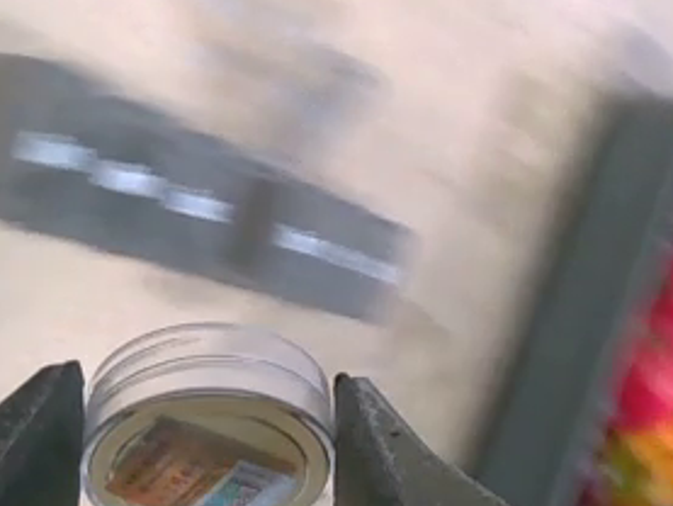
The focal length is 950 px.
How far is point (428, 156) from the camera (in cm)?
41.1
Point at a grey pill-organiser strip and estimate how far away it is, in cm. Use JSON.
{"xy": [61, 159], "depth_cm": 22.6}
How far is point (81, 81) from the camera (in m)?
0.23
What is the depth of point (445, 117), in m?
0.41
